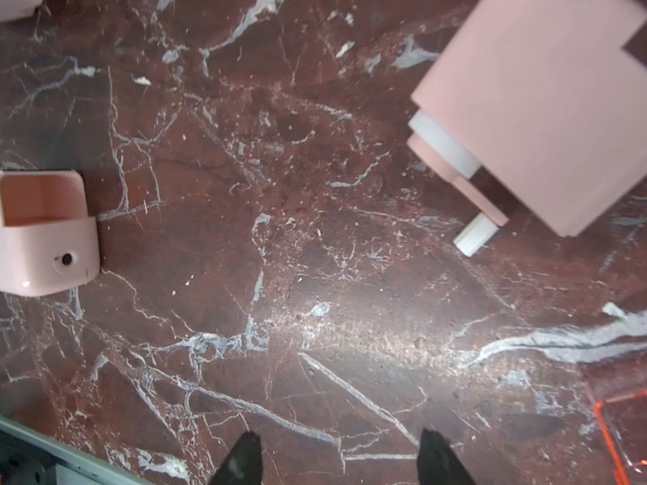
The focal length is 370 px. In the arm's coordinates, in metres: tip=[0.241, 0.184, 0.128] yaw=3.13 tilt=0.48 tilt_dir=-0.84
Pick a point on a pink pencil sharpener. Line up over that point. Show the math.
Pink pencil sharpener: pixel (26, 232)
Where the gripper would land: (409, 315)
Error right in the picture ≈ -0.236 m
Error up in the picture ≈ 0.039 m
Picture right, in the arm's axes = (cos(yaw), sin(yaw)) = (cos(3.13), sin(3.13)) = (-1.000, 0.012)
Picture up, in the arm's axes = (-sin(yaw), cos(yaw)) = (-0.012, -1.000)
Move = error right * picture right + error up * picture up = -0.236 * (-1.000, 0.012) + 0.039 * (-0.012, -1.000) = (0.236, -0.042) m
Target = tip + move = (0.241, 0.184) + (0.236, -0.042) = (0.477, 0.142) m
Length of the move = sqrt(0.236^2 + (-0.042)^2) = 0.240 m
Lined up to begin with (within 0.02 m)? 0.240 >= 0.02, so no
